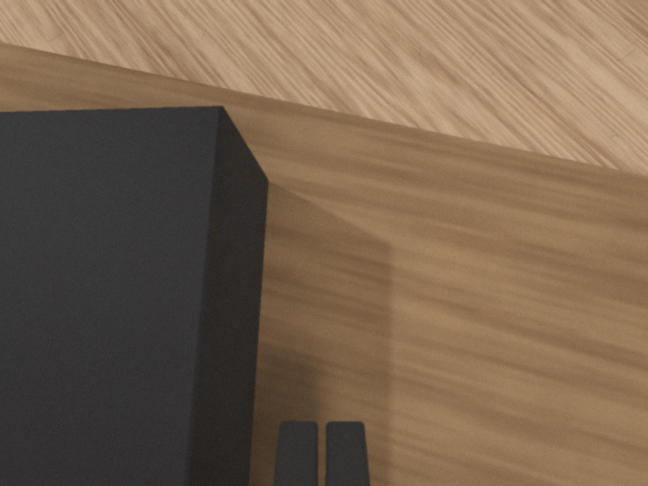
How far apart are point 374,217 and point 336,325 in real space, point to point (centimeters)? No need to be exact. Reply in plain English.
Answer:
Roughly 4cm in a straight line.
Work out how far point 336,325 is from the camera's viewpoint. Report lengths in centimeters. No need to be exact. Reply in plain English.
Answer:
Point 336,325 sits about 18cm away.
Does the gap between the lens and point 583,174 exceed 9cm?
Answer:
Yes
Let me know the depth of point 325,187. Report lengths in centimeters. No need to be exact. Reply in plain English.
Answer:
Around 20cm.
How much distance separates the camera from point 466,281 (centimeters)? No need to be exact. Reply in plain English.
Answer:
The depth is 18cm.
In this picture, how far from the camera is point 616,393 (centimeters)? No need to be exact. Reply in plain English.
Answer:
I'd say 17cm.
